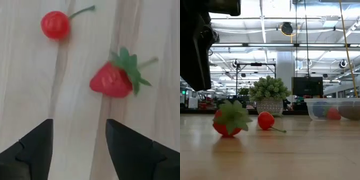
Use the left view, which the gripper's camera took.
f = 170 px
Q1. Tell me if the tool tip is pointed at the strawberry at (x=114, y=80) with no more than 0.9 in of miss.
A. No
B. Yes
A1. A

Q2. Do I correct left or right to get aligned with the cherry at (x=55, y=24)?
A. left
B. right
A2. A

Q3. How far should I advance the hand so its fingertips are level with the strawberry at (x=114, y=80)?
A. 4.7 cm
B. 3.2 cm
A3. A

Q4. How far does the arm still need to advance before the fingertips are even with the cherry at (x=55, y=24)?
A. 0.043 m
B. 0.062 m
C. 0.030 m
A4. B

